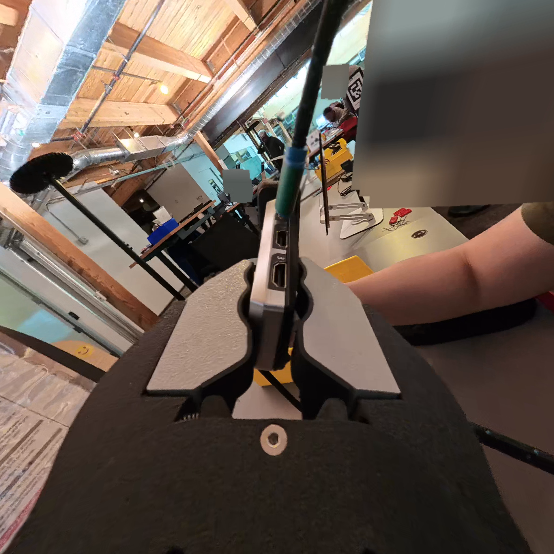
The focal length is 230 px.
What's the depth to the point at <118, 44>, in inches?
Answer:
109 in from the camera.
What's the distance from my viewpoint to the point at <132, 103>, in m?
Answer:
4.43 m from the camera.
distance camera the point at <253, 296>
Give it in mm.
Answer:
Depth: 88 mm.
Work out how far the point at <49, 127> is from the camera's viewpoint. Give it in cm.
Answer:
Maybe 236 cm.
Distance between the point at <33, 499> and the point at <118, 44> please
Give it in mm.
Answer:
Around 4251 mm.
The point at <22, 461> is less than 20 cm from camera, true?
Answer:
No
